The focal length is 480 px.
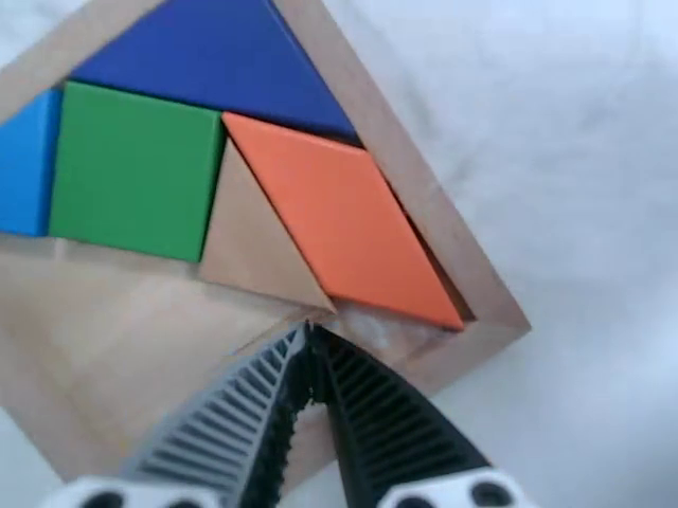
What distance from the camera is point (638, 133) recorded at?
0.391 ft

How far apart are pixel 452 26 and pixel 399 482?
102 millimetres

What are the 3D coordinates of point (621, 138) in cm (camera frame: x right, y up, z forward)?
(7.0, 2.9, 11.9)

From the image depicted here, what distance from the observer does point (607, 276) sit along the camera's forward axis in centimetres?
12.2

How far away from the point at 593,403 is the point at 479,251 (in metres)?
0.053

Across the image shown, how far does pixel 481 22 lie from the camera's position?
117 mm

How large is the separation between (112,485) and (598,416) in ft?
0.379

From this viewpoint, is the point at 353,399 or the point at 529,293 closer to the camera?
the point at 353,399

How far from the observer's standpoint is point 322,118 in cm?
11.1

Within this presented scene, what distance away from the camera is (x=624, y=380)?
12.5 centimetres

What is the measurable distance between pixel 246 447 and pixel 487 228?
77 mm

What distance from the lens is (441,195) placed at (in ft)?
0.371

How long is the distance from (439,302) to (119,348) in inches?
3.22

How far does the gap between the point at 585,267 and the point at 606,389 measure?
0.033 m

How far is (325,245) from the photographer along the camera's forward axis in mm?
113

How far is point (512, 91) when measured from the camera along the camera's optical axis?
11.8 cm

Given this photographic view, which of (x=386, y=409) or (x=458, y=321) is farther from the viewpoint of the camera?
(x=458, y=321)

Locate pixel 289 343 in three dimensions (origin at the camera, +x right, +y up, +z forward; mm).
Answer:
(-12, -21, 114)

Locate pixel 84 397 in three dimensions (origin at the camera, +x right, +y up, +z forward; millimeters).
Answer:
(-66, -37, 124)

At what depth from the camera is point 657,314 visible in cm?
12.3

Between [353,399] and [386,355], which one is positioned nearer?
[353,399]
